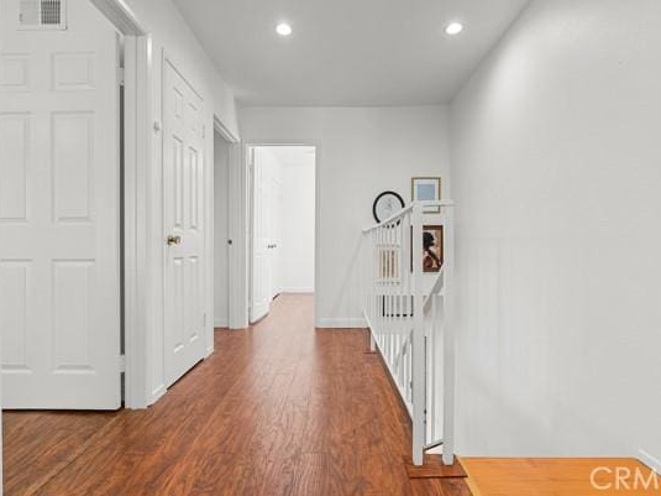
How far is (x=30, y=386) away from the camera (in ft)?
8.08

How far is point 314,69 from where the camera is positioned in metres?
4.16

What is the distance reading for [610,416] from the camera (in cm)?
215

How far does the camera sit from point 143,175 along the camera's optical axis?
8.31 ft

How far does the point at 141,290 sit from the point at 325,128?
128 inches

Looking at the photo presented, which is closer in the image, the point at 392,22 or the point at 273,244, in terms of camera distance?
the point at 392,22

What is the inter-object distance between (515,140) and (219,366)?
2.72 meters

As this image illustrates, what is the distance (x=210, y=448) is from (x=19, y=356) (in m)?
1.23

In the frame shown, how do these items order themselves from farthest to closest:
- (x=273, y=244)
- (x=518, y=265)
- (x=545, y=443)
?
(x=273, y=244)
(x=518, y=265)
(x=545, y=443)

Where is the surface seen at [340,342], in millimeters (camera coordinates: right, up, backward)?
(92, -879, -4407)

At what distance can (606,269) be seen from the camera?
2208 mm

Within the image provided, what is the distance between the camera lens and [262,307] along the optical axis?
5908 mm

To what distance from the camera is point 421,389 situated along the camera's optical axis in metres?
1.90

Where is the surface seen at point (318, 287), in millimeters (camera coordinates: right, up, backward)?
(-137, -438, -5214)

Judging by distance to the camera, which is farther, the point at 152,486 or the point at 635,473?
the point at 152,486

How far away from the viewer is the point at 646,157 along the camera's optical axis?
6.34 feet

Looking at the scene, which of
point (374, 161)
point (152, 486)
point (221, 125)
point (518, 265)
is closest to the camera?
point (152, 486)

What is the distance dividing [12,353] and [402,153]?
161 inches

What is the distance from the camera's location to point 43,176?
2.45m

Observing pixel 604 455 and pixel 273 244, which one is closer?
pixel 604 455

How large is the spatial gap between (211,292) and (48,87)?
195cm

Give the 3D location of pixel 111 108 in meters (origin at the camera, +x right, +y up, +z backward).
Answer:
(-1.15, 0.74, -2.47)

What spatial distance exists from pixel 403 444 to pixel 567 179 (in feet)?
5.54
